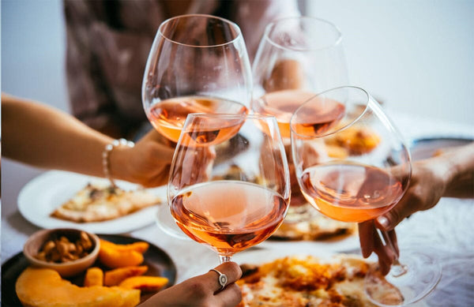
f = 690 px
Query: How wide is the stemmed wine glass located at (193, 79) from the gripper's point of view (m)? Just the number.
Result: 0.122
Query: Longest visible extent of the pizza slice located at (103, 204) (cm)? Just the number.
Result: 14.9
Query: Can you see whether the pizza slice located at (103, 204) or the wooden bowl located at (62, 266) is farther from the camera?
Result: pizza slice
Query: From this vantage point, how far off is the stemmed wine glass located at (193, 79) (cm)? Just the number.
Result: 78.3
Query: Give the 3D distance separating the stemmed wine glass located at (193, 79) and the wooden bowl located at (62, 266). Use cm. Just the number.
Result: 25.8
